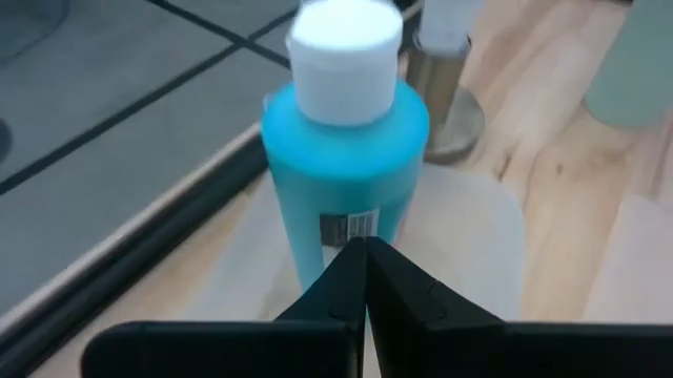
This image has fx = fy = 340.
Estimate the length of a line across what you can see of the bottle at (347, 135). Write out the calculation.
True span ≈ 5.5 cm
Edges: (267, 156), (427, 115)
Apparent span = √((427 - 267)² + (156 - 115)²) = 165 px
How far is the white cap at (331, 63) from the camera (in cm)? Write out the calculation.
True span ≈ 2.9 cm
Edges: (291, 63), (396, 63)
Apparent span = 396 - 291 = 105 px
Distance from the camera = focal length × true span / apparent span = 340 × 2.9 / 105 = 9.4 cm
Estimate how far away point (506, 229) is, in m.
0.234
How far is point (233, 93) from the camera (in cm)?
167.5
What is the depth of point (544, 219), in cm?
23.8
